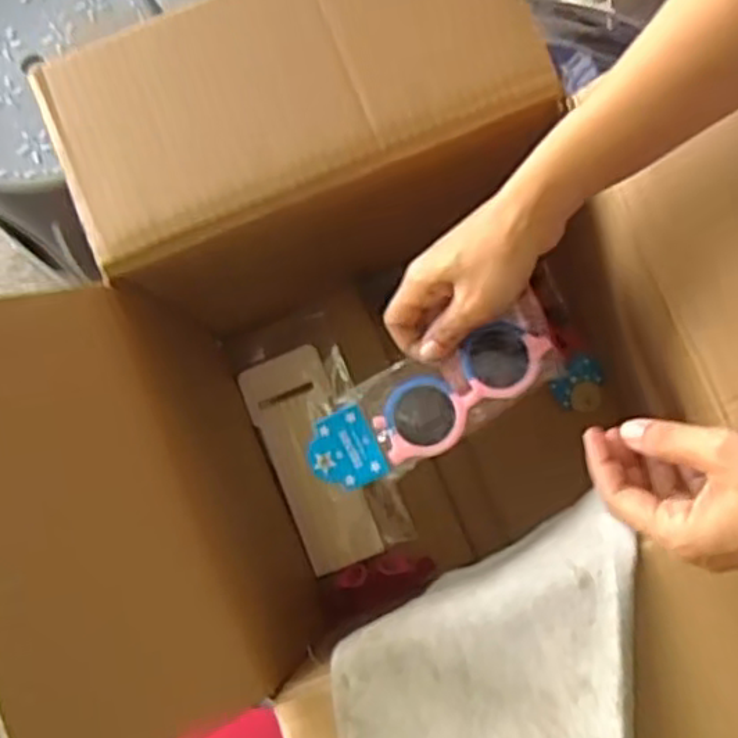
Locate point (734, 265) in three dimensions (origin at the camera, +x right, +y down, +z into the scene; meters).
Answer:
(0.222, -0.063, 0.508)

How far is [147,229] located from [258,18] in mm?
154

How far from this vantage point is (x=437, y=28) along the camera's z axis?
55.8 cm

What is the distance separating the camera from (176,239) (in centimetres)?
56.2

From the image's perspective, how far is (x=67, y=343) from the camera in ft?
1.739

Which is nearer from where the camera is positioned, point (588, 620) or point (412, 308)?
point (588, 620)

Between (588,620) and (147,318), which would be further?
(147,318)

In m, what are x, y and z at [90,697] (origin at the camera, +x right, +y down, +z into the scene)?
(-0.143, 0.170, 0.461)

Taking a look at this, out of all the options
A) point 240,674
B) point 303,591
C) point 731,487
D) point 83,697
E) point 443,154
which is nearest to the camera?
point 731,487

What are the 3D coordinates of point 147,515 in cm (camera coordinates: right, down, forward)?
(-13.3, 8.9, 53.6)

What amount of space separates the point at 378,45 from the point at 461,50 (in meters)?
0.054

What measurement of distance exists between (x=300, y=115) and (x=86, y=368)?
0.207m

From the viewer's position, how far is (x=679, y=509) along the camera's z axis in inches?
15.74

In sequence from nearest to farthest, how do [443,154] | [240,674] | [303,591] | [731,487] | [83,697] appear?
[731,487] < [83,697] < [240,674] < [443,154] < [303,591]

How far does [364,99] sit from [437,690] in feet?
1.207

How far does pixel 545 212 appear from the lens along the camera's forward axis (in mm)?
480

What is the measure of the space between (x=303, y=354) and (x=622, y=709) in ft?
1.433

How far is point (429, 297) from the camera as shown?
529mm

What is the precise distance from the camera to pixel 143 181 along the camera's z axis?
0.563 m

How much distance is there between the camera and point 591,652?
480 millimetres

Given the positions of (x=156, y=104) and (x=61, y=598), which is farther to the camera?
(x=156, y=104)

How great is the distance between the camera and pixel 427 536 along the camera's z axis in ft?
2.518

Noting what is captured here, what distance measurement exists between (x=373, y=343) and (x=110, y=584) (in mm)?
371
